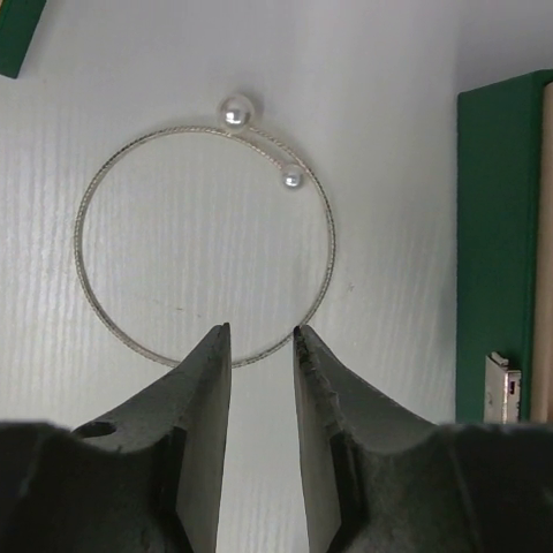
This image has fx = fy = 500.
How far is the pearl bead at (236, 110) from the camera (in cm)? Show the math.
Physical size ≈ 1.4 cm
Opposite edges: (236, 95), (236, 131)
Size in pixels = 131 − 95 = 36 px
Distance from the camera = focal length × physical size ÷ size in pixels = 500 × 1.4 ÷ 36 = 19.4 cm
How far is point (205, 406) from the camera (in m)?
0.088
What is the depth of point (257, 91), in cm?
20.3
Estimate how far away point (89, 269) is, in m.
0.216
